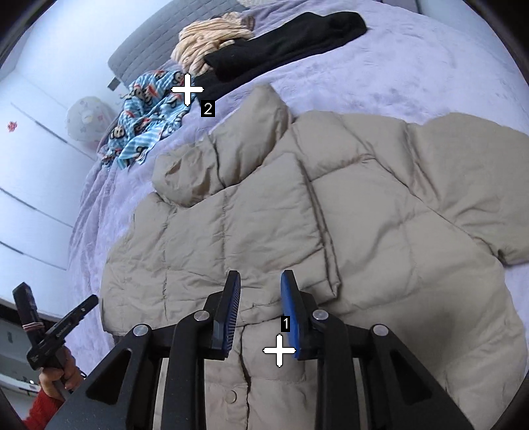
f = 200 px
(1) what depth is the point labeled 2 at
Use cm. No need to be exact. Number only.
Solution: 50
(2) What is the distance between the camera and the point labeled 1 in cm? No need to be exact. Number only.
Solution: 14
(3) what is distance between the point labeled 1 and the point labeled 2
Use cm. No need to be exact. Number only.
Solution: 68
